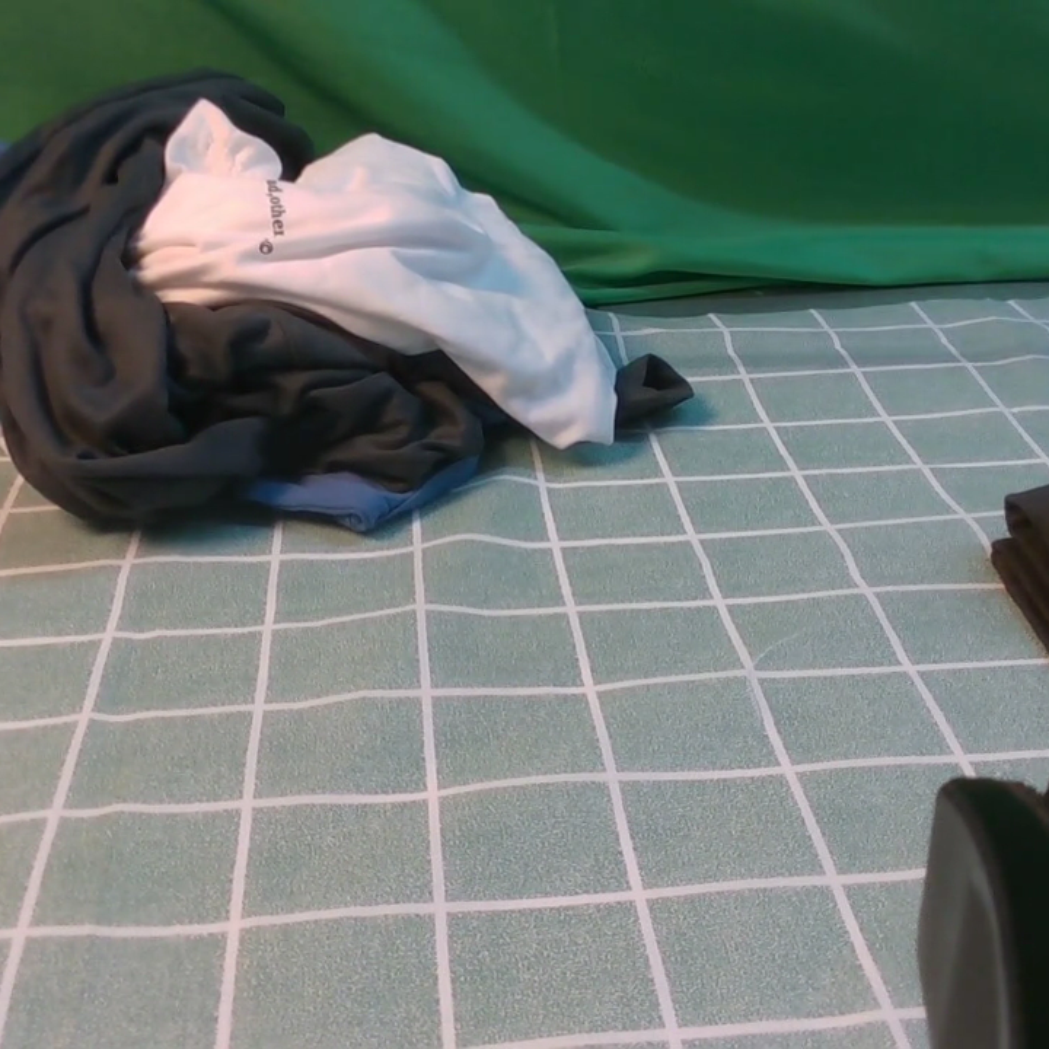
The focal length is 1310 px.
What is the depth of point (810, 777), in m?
0.35
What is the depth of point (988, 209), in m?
0.62
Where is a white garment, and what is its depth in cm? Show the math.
Position in the image: (363, 242)
Edge pixels: (167, 179), (596, 339)
Apparent size = √((596 - 167)² + (339 - 179)²) = 458 px
Physical size ≈ 16.1 cm
Distance from the camera = focal length · physical size / apparent size = 1310 · 16.1 / 458 = 46.1 cm
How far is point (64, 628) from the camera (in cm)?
39.8
